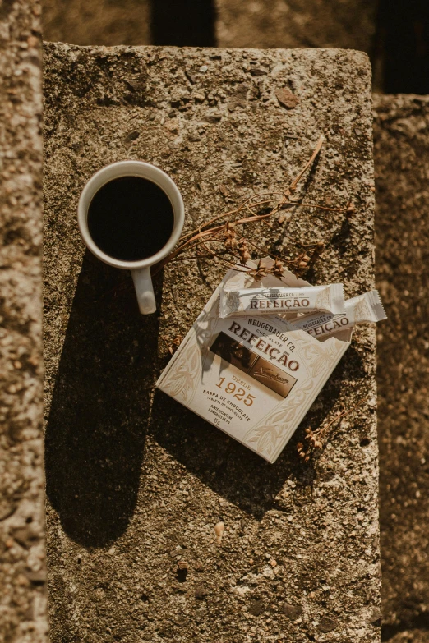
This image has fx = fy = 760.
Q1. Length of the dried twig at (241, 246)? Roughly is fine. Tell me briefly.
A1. I'd say 173 mm.

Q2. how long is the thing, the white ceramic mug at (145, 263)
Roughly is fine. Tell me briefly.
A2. Roughly 117 mm at its longest.

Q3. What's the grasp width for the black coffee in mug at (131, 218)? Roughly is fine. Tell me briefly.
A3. That'd be about 67 mm.

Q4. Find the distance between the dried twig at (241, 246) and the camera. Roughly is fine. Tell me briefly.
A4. Close to 618 mm.

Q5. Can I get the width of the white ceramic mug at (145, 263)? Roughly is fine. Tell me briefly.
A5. Somewhere near 79 mm.

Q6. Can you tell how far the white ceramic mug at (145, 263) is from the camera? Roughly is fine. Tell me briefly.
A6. Close to 568 mm.

